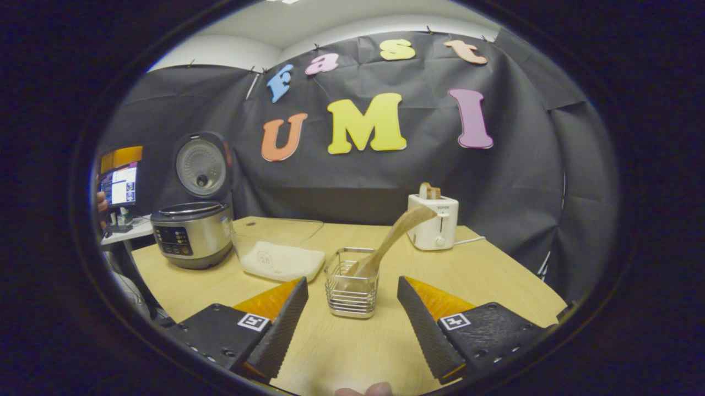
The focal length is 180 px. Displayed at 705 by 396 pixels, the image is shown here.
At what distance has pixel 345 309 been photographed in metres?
0.24

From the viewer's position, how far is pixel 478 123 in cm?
48.1

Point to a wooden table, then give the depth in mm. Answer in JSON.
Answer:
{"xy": [495, 275], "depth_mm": 302}

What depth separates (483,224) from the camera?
61.6 centimetres

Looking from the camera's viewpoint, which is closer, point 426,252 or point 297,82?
point 426,252

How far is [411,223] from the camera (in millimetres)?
211

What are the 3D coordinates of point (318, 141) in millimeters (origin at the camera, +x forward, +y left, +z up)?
(800, 151, 399)

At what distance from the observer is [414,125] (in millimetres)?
607

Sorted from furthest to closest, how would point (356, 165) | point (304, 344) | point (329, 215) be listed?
1. point (329, 215)
2. point (356, 165)
3. point (304, 344)

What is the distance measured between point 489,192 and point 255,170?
1229 mm

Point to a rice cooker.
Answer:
[190,234]

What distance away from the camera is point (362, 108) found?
26.97 inches

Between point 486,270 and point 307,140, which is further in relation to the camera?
point 307,140

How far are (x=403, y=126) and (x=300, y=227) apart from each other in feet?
2.15

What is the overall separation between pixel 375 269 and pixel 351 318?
3.96 inches

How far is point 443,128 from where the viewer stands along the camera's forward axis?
1.825 feet

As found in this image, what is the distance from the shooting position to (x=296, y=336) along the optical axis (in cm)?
19.1

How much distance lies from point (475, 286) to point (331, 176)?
2.360 feet

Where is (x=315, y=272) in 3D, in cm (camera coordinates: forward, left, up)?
(36.1, 7.1, -13.9)
